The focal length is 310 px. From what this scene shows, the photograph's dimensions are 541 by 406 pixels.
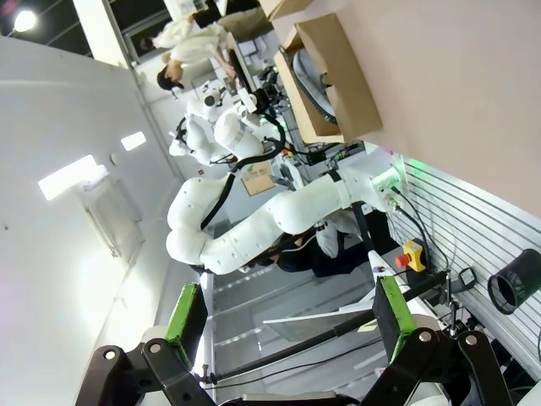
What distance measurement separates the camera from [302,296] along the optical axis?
398.8 centimetres

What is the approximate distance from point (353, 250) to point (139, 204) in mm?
2651

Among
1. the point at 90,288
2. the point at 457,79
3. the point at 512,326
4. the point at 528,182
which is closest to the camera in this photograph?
the point at 528,182

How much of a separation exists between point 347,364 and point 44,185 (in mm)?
3108

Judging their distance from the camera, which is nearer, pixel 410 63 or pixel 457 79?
pixel 457 79

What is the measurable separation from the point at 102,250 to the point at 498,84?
2.82 meters

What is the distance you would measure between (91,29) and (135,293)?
504.7 centimetres

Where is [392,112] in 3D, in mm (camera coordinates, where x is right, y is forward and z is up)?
(212, 490, 168)

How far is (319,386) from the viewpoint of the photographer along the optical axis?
102.61 inches

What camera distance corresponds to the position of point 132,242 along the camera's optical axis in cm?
297.5

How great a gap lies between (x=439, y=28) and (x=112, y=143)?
157.34 inches

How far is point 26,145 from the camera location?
5.945ft

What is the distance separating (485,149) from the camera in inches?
11.67

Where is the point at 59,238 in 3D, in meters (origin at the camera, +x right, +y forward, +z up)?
(-1.569, 1.898, -0.220)

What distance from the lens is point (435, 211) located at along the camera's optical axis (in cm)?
74.4

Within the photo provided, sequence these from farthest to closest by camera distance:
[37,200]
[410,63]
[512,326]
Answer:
[37,200] > [512,326] > [410,63]

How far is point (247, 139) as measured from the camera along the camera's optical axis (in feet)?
3.38

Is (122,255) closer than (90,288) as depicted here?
No

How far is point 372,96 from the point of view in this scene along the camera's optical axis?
532 mm

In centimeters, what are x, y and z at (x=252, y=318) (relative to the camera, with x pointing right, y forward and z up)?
(-25.4, 399.1, -148.1)

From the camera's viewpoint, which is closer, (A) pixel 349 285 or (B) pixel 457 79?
(B) pixel 457 79

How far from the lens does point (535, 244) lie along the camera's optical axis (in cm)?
39.4

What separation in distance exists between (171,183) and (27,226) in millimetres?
3852
